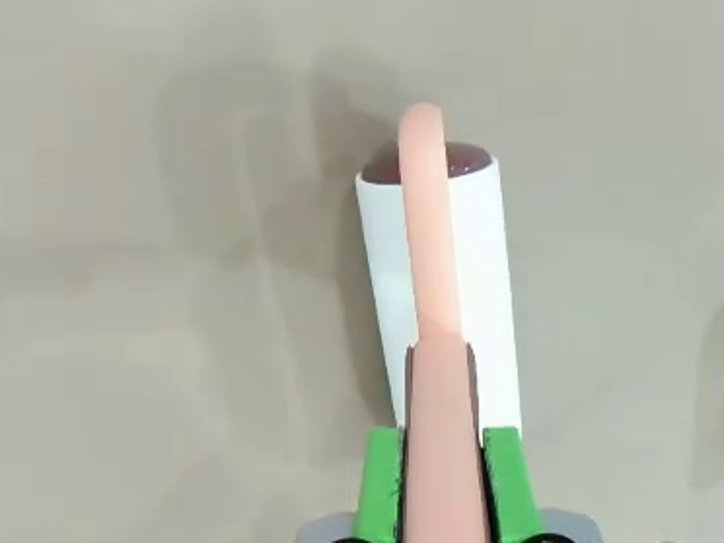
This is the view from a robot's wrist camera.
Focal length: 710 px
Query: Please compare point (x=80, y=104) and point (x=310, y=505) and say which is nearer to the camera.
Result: point (x=80, y=104)
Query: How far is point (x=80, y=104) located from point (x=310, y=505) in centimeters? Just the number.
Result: 15.8
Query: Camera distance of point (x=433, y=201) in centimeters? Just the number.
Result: 16.5
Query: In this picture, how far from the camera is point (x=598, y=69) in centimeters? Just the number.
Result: 27.2
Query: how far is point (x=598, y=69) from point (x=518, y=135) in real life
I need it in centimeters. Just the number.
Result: 5.1
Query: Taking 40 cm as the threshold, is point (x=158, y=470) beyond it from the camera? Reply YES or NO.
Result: NO
